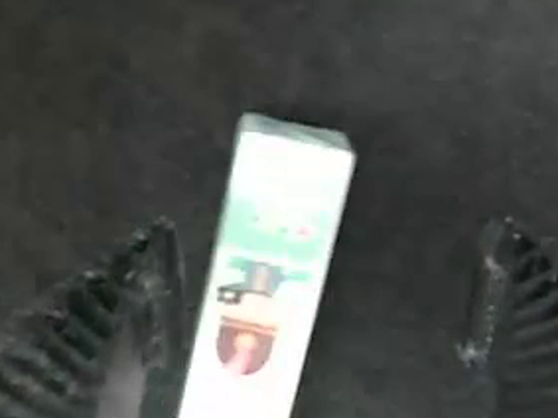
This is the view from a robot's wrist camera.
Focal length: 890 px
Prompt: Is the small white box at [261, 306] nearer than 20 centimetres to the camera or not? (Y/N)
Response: Y

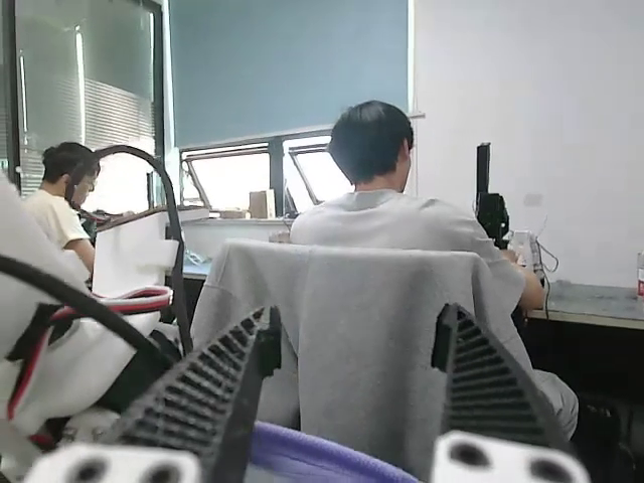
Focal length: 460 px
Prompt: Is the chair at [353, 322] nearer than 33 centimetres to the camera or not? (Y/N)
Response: N

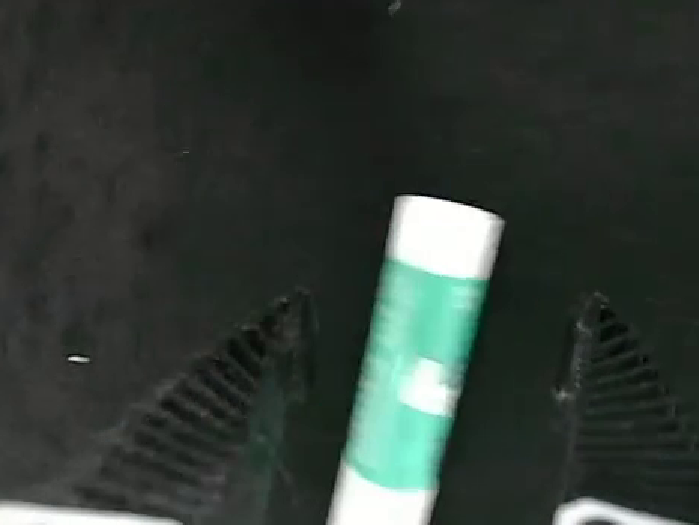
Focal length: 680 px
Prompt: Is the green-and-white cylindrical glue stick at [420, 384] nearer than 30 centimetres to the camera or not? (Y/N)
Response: Y

